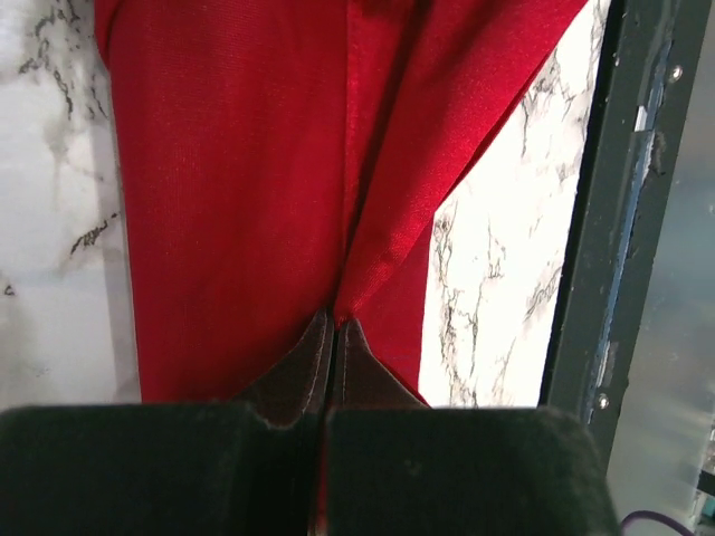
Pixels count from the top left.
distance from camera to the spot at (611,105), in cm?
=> About 26.4 centimetres from the camera.
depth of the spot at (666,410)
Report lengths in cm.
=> It's about 45.9 centimetres away.
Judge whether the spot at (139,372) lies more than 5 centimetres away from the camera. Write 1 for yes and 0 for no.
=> 1
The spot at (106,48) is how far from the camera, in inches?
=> About 3.9 inches.
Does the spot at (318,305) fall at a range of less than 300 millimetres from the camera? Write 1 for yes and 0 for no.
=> 1
